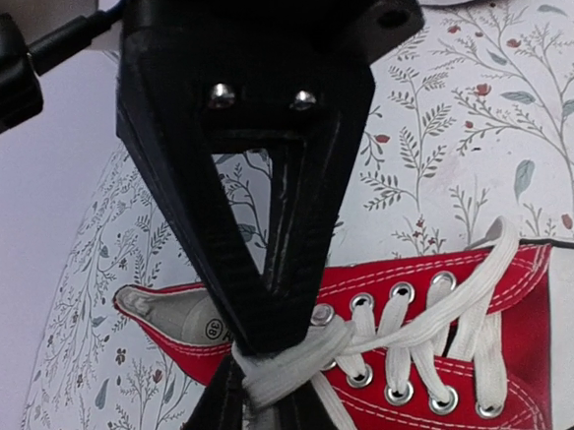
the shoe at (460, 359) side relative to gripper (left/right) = Right.
